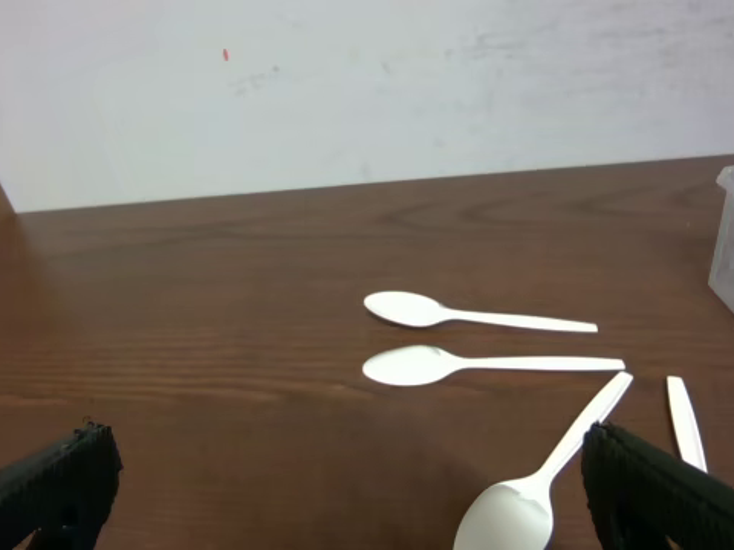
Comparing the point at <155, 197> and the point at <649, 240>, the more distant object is the point at <155, 197>.
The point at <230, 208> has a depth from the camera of 59.5 centimeters.
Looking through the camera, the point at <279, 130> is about 57.0 centimeters away.
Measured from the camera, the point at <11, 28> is 52.2 centimeters away.
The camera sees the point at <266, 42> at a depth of 51.7 centimeters.
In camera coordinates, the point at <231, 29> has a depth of 51.2 centimeters.
